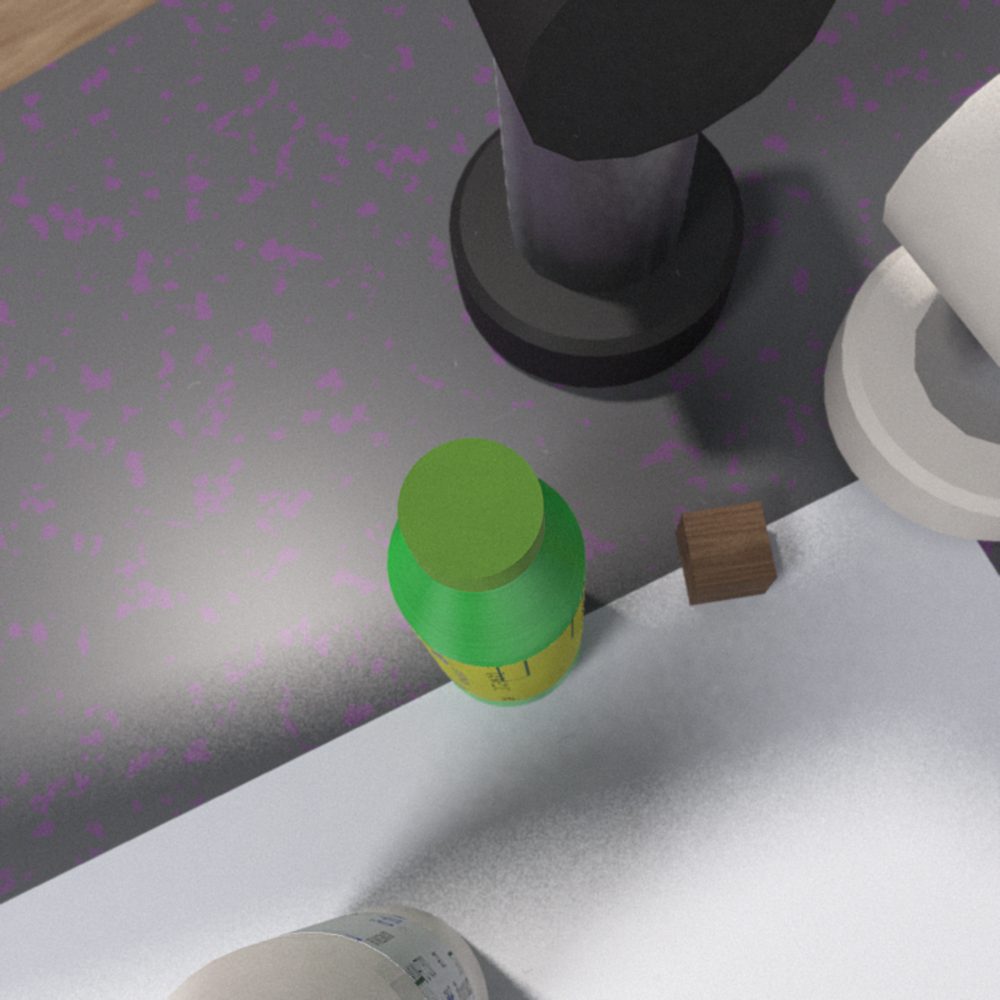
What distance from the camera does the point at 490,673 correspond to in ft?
0.977

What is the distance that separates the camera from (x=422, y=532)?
9.29 inches

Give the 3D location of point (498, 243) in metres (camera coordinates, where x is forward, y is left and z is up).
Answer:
(0.380, 0.000, 0.084)

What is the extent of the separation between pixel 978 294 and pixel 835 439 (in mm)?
105

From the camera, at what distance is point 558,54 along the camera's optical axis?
231 mm

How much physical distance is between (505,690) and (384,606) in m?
0.069

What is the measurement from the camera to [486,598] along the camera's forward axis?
253 mm

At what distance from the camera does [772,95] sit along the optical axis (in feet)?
1.410

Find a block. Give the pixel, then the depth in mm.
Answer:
(725, 553), 356 mm

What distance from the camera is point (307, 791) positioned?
1.207 ft

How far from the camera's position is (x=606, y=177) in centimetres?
30.9

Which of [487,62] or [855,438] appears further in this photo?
[487,62]

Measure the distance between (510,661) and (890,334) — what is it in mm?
170

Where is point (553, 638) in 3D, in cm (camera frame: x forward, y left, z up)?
(28.3, -1.3, -3.4)

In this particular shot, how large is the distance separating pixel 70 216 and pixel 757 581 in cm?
28.4

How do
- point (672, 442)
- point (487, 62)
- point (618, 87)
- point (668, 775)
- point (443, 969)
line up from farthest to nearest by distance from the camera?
point (487, 62)
point (672, 442)
point (668, 775)
point (443, 969)
point (618, 87)

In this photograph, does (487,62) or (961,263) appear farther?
(487,62)

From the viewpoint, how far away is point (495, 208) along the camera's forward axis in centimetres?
38.4
